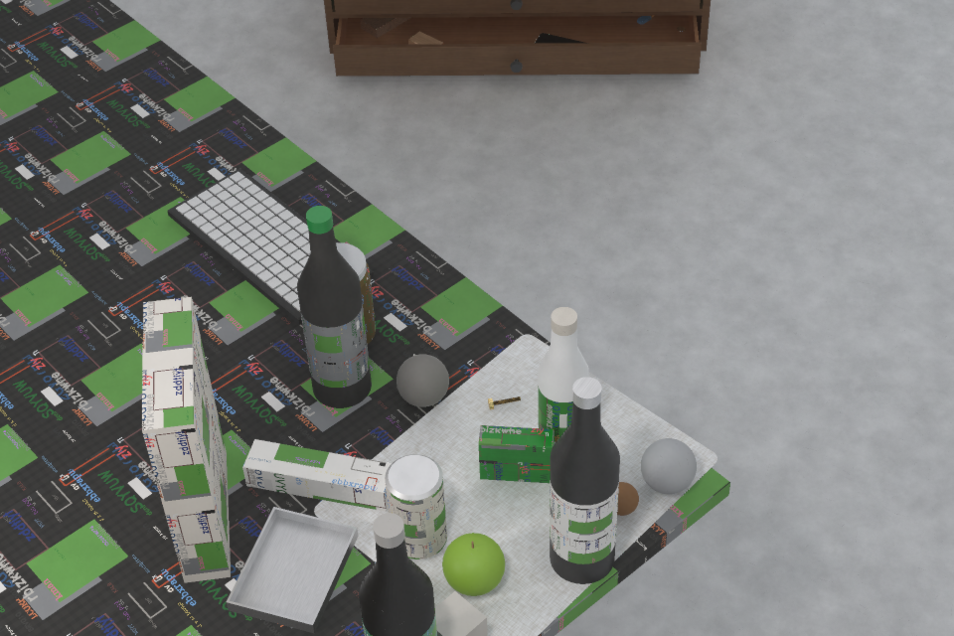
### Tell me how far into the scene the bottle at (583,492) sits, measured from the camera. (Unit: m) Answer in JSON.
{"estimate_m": 1.76}

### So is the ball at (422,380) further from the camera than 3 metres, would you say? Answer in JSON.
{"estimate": false}

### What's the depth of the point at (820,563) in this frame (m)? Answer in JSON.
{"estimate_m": 2.81}

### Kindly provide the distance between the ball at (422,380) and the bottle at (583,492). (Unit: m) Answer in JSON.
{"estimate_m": 0.34}

